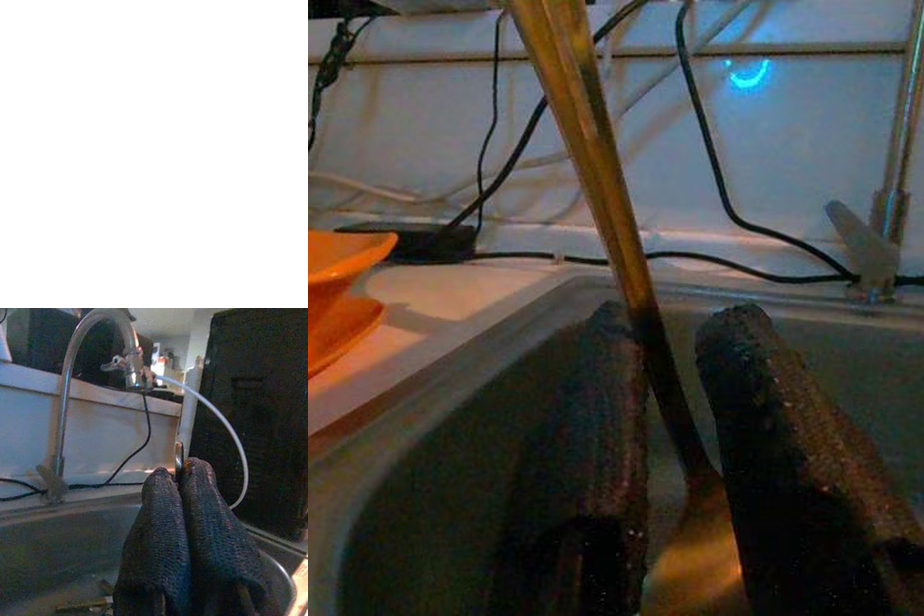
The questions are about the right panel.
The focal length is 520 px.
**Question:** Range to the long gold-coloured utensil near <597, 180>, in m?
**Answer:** Somewhere near 0.079 meters.

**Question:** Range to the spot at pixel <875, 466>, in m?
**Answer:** Somewhere near 0.061 meters.

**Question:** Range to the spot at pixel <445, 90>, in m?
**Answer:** Somewhere near 0.519 meters.

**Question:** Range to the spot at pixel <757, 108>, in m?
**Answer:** Somewhere near 0.439 meters.

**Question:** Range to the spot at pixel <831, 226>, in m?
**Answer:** Somewhere near 0.452 meters.

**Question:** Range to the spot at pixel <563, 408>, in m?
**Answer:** Somewhere near 0.070 meters.

